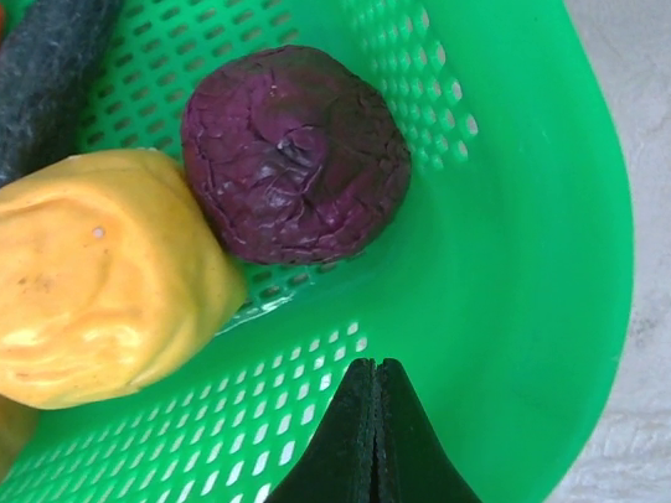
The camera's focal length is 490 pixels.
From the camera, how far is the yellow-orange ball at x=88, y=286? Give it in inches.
Depth: 4.6 inches.
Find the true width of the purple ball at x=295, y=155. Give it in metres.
I'd put it at 0.057 metres.
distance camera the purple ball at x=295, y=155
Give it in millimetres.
Looks like 121 millimetres.
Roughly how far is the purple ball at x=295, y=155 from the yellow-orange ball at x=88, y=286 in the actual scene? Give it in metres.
Estimated: 0.059 metres.
